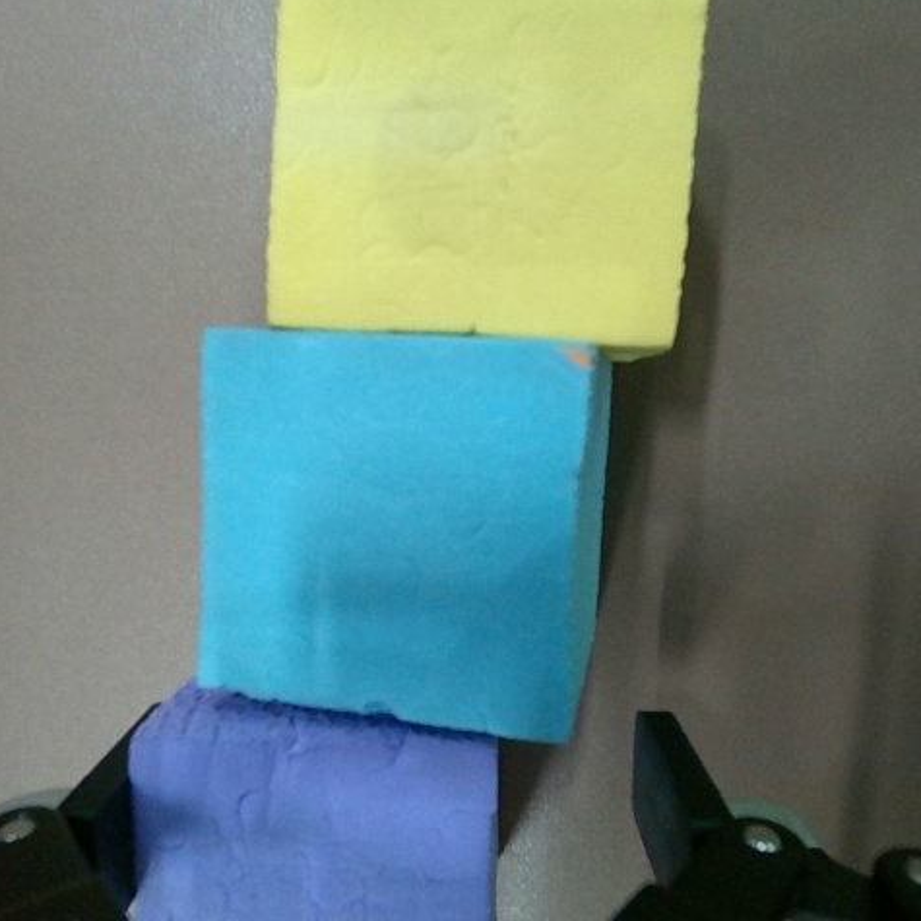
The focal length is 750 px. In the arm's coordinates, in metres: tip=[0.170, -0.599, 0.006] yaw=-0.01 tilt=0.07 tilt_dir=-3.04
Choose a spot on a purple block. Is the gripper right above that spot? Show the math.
Purple block: at (282, 813)
Going straight down, the gripper lands at: (414, 748)
Offset right in the image ≈ -0.014 m
Offset up in the image ≈ 0.012 m, ignoring height (the point only appears below the landing spot because of the viewpoint)
Image right, in the arm's axes = (cos(yaw), sin(yaw)) = (cos(-0.01), sin(-0.01)) = (1.000, -0.010)
Image up, in the arm's axes = (-sin(yaw), cos(yaw)) = (0.010, 1.000)
Move = offset right · image right + offset up · image up = -0.014 · (1.000, -0.010) + 0.012 · (0.010, 1.000) = (-0.014, 0.012) m
New position = tip + move = (0.170, -0.599) + (-0.014, 0.012) = (0.156, -0.587) m
Distance to move = √((-0.014)² + 0.012²) = 0.018 m
Lined up (within 0.02 m)? 0.018 < 0.02, so yes
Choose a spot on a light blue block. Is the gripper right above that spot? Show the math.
Light blue block: at (406, 483)
Going straight down, the gripper lands at: (414, 748)
Offset right in the image ≈ 0.007 m
Offset up in the image ≈ 0.064 m
Image right, in the arm's axes = (cos(yaw), sin(yaw)) = (cos(-0.01), sin(-0.01)) = (1.000, -0.010)
Image up, in the arm's axes = (-sin(yaw), cos(yaw)) = (0.010, 1.000)
Move = offset right · image right + offset up · image up = 0.007 · (1.000, -0.010) + 0.064 · (0.010, 1.000) = (0.008, 0.064) m
New position = tip + move = (0.170, -0.599) + (0.008, 0.064) = (0.178, -0.535) m
Distance to move = √(0.008² + 0.064²) = 0.064 m
Lined up (within 0.02 m)? 0.064 ≥ 0.02, so no
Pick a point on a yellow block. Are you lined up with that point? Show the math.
Yellow block: at (483, 146)
Going straight down, the gripper lands at: (414, 748)
Offset right in the image ≈ 0.019 m
Offset up in the image ≈ 0.113 m
Image right, in the arm's axes = (cos(yaw), sin(yaw)) = (cos(-0.01), sin(-0.01)) = (1.000, -0.010)
Image up, in the arm's axes = (-sin(yaw), cos(yaw)) = (0.010, 1.000)
Move = offset right · image right + offset up · image up = 0.019 · (1.000, -0.010) + 0.113 · (0.010, 1.000) = (0.020, 0.113) m
New position = tip + move = (0.170, -0.599) + (0.020, 0.113) = (0.190, -0.486) m
Distance to move = √(0.020² + 0.113²) = 0.115 m
Lined up (within 0.02 m)? 0.115 ≥ 0.02, so no
